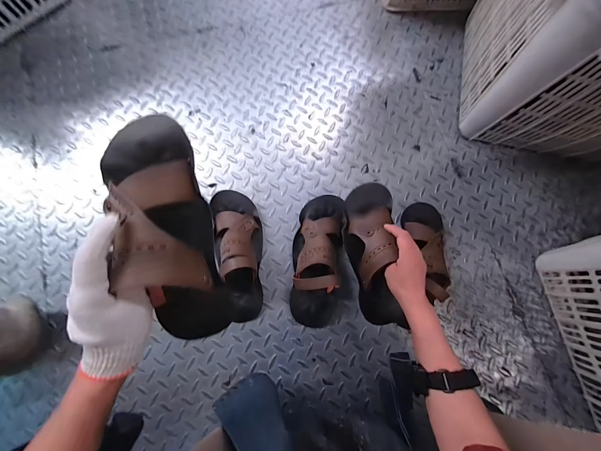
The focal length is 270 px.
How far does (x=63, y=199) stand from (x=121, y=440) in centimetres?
57.9

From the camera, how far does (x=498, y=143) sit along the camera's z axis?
69.3 centimetres

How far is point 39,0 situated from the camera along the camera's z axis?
71.3cm

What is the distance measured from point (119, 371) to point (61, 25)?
99.4 cm

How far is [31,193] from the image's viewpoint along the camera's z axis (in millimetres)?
639

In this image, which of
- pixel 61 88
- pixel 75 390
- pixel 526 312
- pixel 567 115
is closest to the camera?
pixel 75 390

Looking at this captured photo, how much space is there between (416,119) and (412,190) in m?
0.203

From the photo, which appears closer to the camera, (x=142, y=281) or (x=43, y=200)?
(x=142, y=281)

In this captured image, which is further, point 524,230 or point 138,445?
point 524,230

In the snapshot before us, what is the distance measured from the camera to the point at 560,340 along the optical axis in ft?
1.986

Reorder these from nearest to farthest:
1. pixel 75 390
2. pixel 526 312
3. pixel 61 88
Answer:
pixel 75 390 → pixel 526 312 → pixel 61 88

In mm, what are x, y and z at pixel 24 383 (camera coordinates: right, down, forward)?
(-570, 327, 552)

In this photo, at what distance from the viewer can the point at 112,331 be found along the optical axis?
0.250 m

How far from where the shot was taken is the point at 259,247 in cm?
61.4

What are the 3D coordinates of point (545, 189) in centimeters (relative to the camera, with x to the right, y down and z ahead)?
(63.0, -9.3, 68.6)

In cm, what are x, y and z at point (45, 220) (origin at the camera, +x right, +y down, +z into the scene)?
(-59.5, -1.1, 62.4)

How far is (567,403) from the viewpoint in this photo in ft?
1.911

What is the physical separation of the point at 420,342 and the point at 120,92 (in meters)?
0.900

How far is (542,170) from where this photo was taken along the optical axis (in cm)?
69.3

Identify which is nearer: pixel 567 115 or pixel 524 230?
pixel 567 115

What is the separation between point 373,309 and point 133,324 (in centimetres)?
39.7

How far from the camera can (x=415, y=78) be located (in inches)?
28.97

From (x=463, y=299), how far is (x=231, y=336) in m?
0.535
